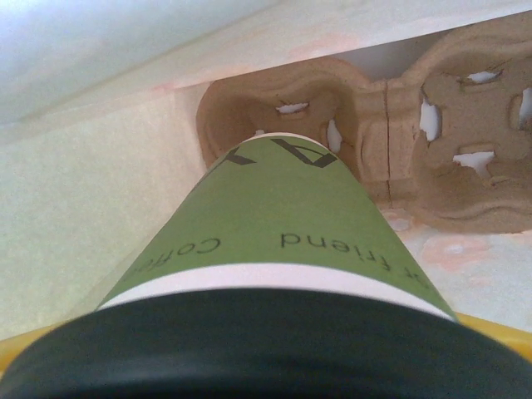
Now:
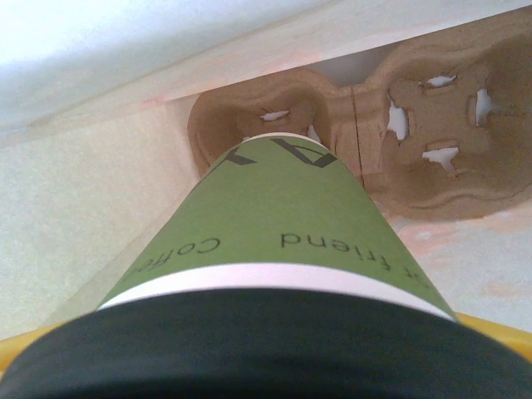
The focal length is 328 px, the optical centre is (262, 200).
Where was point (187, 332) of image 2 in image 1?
on the gripper
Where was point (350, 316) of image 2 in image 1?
on the gripper
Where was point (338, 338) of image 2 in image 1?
on the gripper
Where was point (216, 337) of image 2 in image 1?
on the gripper
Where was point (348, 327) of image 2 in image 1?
on the gripper
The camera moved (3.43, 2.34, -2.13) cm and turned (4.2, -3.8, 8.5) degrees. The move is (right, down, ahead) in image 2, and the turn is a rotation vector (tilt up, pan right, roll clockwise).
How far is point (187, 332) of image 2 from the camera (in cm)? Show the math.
Same point in image 1: it moves with the camera, so can't triangulate
Depth ≈ 4.6 cm
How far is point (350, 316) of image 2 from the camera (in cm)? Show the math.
Same point in image 1: it moves with the camera, so can't triangulate
Depth ≈ 4.7 cm
